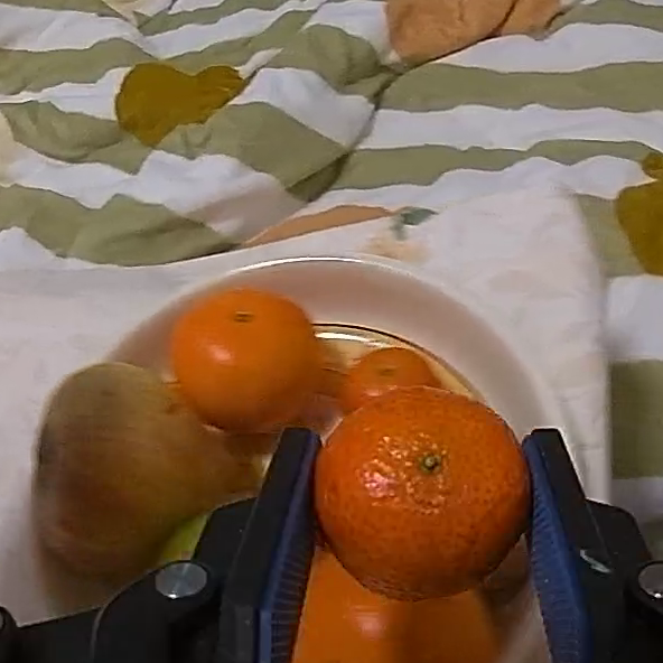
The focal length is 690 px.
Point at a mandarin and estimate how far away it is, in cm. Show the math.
Position in the image: (243, 348)
Edge pixels: (228, 288), (264, 430)
Size in pixels = sqrt((264 - 228)^2 + (430 - 288)^2) = 146 px
Actual size ≈ 5.5 cm
Distance = focal length * actual size / size in pixels = 690 * 5.5 / 146 = 26.0 cm
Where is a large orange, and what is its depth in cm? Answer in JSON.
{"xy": [417, 474], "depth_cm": 10.1}
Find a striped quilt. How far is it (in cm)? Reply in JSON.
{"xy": [212, 75], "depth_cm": 73.8}
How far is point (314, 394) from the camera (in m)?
0.258
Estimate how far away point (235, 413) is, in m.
0.241
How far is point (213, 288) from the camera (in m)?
0.279
